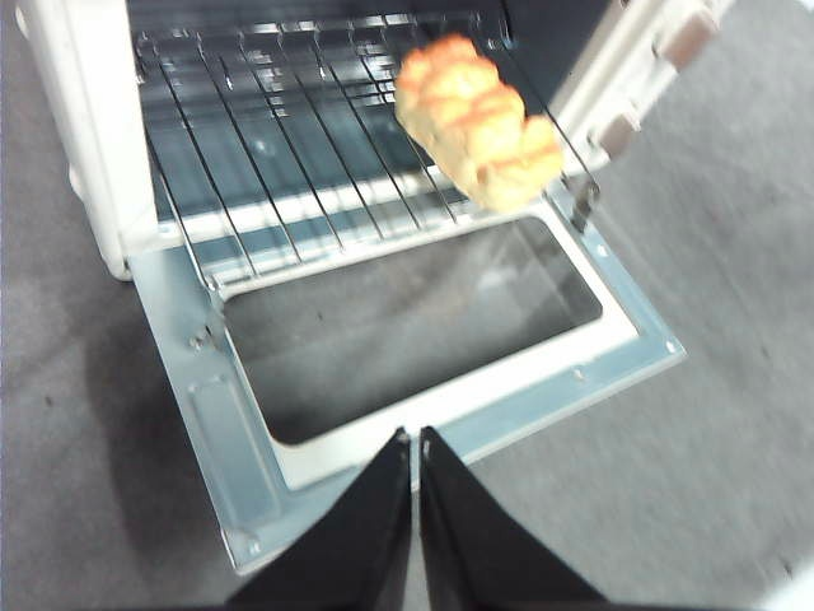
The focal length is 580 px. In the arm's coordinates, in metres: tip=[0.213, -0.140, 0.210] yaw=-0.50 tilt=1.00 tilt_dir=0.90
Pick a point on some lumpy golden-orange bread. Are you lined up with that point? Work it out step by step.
Lumpy golden-orange bread: at (499, 153)
Where the gripper would land if lowered straight down: (317, 580)
Gap right in the image ≈ 0.062 m
Gap up in the image ≈ 0.188 m
Image right, in the arm's axes = (cos(yaw), sin(yaw)) = (cos(-0.50), sin(-0.50)) = (0.878, -0.479)
Image up, in the arm's axes = (-sin(yaw), cos(yaw)) = (0.479, 0.878)
Move = gap right × image right + gap up × image up = 0.062 × (0.878, -0.479) + 0.188 × (0.479, 0.878) = (0.144, 0.135) m
Goal = tip + move = (0.213, -0.140) + (0.144, 0.135) = (0.357, -0.005) m
Distance to move = √(0.144² + 0.135²) = 0.197 m
Lined up (within 0.02 m)? 0.197 ≥ 0.02, so no
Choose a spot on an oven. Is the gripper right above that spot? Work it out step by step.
Oven: at (335, 302)
Where the gripper would land if lowered straight down: (317, 580)
Gap right in the image ≈ -0.007 m (measured parallel to the ground, though from here the point appears right of the landing spot)
Gap up in the image ≈ 0.158 m
Image right, in the arm's axes = (cos(yaw), sin(yaw)) = (cos(-0.50), sin(-0.50)) = (0.878, -0.479)
Image up, in the arm's axes = (-sin(yaw), cos(yaw)) = (0.479, 0.878)
Move = gap right × image right + gap up × image up = -0.007 × (0.878, -0.479) + 0.158 × (0.479, 0.878) = (0.070, 0.142) m
Goal = tip + move = (0.213, -0.140) + (0.070, 0.142) = (0.283, 0.002) m
Distance to move = √(0.070² + 0.142²) = 0.158 m
Lined up (within 0.02 m)? 0.158 ≥ 0.02, so no
